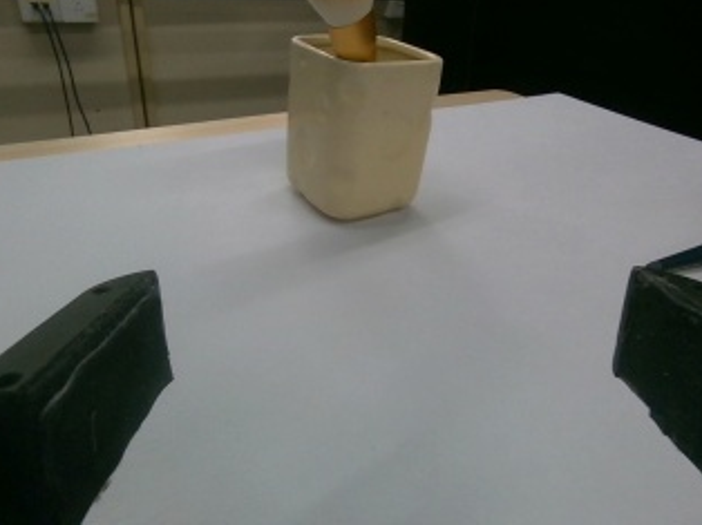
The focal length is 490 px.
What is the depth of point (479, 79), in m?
1.48
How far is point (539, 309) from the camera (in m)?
0.28
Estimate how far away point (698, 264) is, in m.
0.33
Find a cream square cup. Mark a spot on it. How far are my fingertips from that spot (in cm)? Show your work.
Where the fingertips would meet: pixel (383, 289), depth ≈ 11.4 cm
Cream square cup: pixel (363, 123), depth ≈ 29.6 cm
Ahead = object depth - fingertip depth = 29.6 - 11.4 = 18.2 cm
Right of the fingertips ≈ 0.3 cm
Down from the fingertips ≈ -8.9 cm
Total distance = sqrt(ahead^2 + right^2 + down^2) = sqrt(18.2^2 + 0.3^2 + (-8.9)^2) = 20.3 cm
